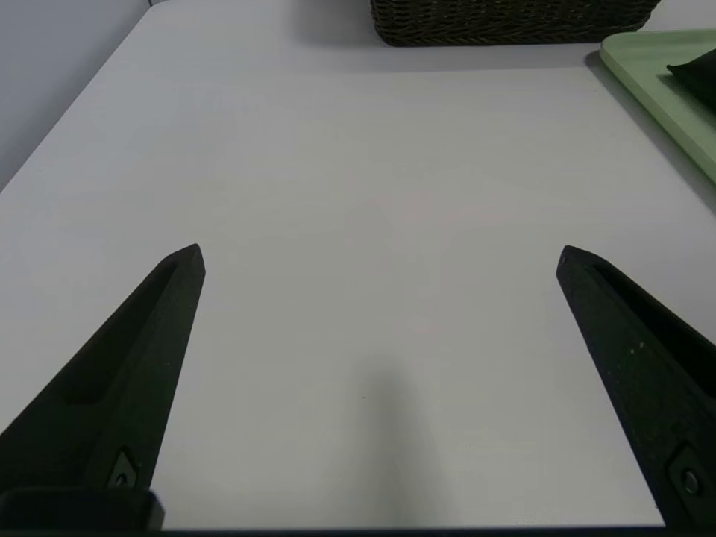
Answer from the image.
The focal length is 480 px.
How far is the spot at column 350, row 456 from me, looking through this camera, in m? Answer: The spot at column 350, row 456 sits about 0.179 m away.
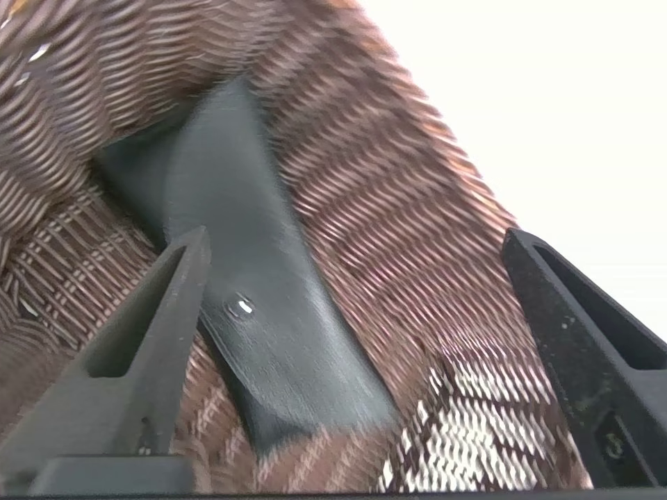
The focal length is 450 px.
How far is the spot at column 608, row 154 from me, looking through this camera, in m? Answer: The spot at column 608, row 154 sits about 0.363 m away.
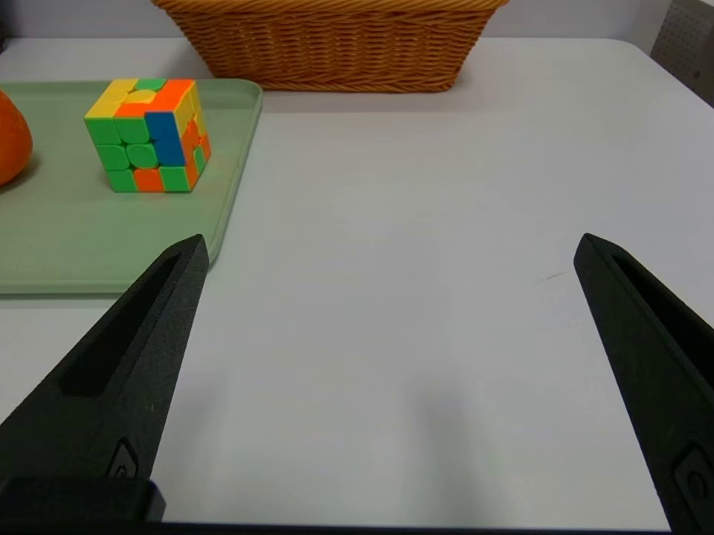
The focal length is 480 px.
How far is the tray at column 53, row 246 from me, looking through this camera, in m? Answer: The tray at column 53, row 246 sits about 0.284 m away.
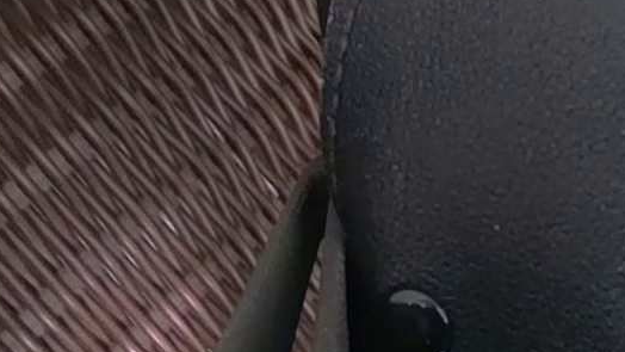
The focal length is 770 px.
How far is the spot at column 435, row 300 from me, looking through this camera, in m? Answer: The spot at column 435, row 300 sits about 0.083 m away.
